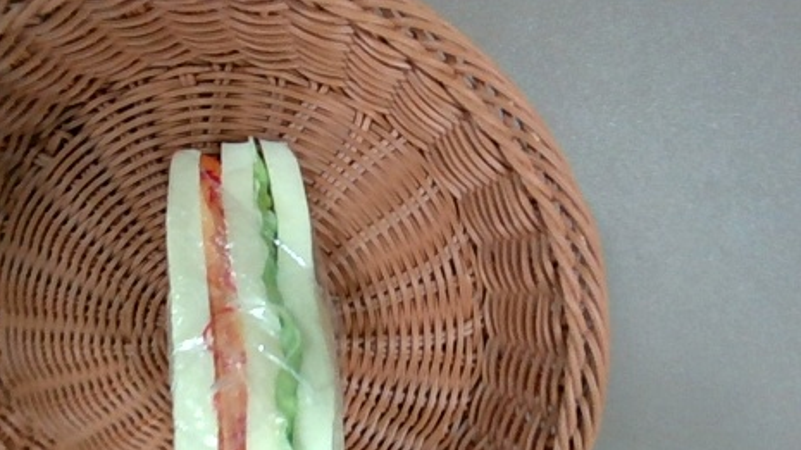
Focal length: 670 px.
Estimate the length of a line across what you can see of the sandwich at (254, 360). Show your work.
Physical size ≈ 5.0 cm
Endpoints: (171, 363), (334, 358)
Size in pixels = √((334 - 171)² + (363 - 358)²) = 163 px
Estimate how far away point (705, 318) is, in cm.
27.4
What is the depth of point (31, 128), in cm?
26.9
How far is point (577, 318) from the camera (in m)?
0.224
